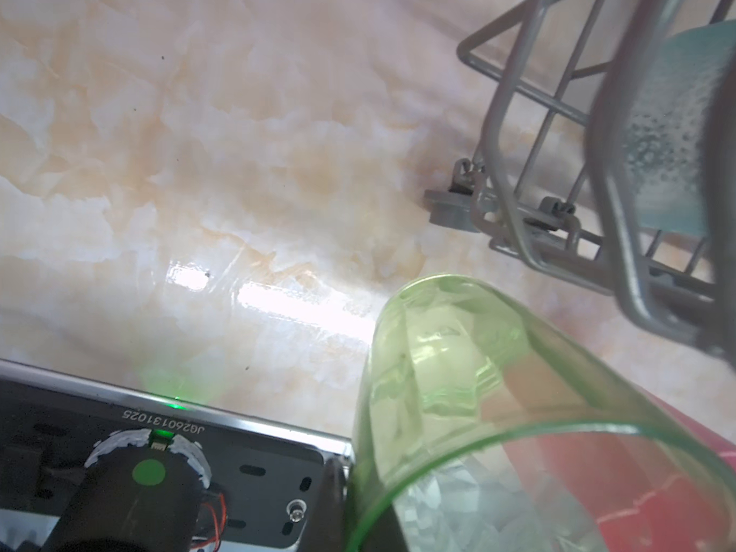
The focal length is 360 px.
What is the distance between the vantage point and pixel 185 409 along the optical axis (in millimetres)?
206

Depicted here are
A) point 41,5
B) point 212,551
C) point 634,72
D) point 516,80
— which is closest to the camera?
point 634,72

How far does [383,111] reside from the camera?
18.2cm

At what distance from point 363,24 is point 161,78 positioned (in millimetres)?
96

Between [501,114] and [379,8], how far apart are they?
109mm

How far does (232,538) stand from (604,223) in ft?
0.866

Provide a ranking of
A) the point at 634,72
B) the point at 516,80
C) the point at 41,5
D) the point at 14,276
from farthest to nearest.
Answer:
the point at 14,276 → the point at 41,5 → the point at 516,80 → the point at 634,72

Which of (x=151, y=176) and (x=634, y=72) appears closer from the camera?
(x=634, y=72)

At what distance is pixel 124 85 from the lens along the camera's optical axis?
0.509ft

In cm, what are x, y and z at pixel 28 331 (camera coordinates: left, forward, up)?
(17.5, 17.6, -2.6)

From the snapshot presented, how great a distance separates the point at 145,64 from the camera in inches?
6.08

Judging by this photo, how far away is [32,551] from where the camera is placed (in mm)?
133

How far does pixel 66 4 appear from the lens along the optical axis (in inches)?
5.62

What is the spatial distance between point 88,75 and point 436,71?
0.161 meters

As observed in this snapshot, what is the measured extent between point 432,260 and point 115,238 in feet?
0.552

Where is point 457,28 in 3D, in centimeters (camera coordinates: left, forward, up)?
(-4.4, 17.9, 11.4)

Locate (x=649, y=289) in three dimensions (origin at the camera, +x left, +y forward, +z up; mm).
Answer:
(-54, 73, -2)

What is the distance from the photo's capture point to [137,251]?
0.176 m

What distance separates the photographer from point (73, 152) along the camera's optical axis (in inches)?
6.22

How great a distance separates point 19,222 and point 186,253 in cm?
7.5

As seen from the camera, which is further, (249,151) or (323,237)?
(323,237)

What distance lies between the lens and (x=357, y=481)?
0.076 m
